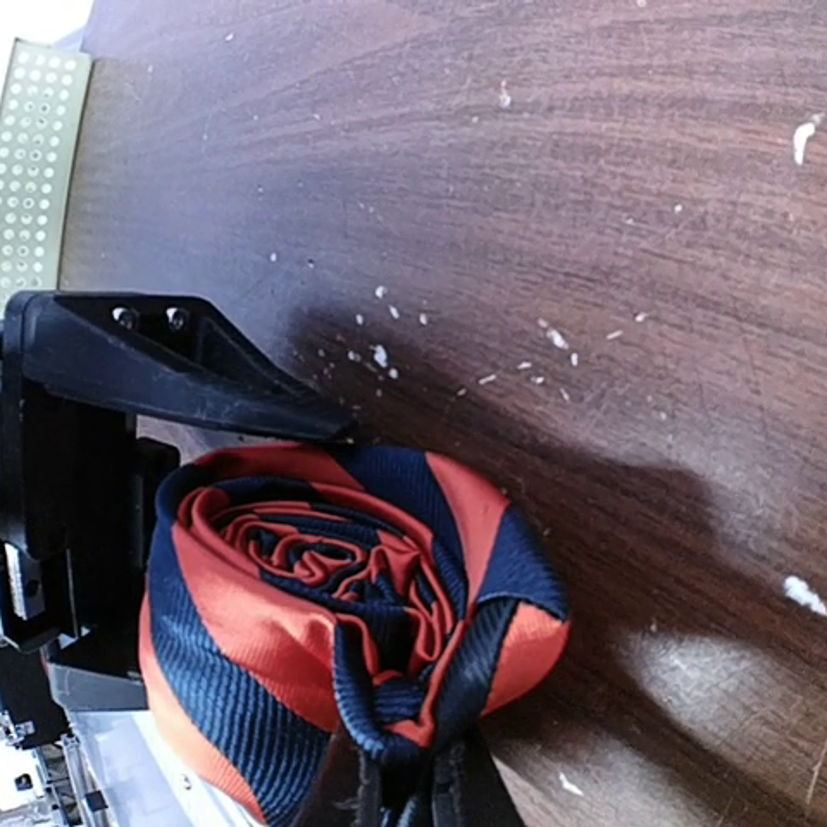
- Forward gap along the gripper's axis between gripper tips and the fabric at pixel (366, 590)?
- 9 millimetres
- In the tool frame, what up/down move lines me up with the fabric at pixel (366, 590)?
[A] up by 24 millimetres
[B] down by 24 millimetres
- A
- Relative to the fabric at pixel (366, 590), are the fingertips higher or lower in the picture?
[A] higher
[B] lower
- B
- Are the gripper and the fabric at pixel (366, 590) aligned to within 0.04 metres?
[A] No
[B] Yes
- B
